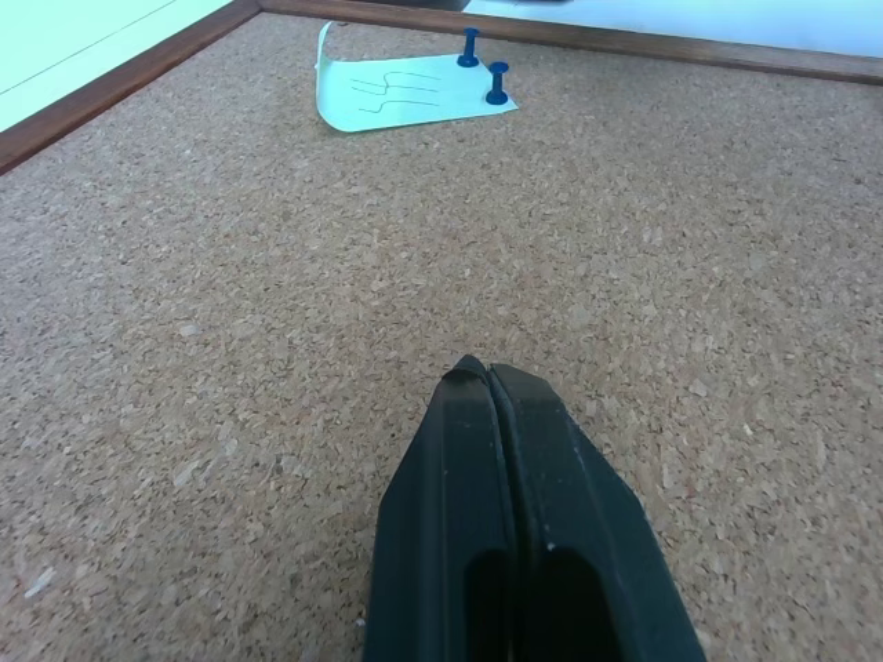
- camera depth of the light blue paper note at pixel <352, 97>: 18.9 centimeters
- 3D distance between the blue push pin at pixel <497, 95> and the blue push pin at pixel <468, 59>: 3.2 centimeters
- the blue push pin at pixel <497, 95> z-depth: 18.4 centimeters
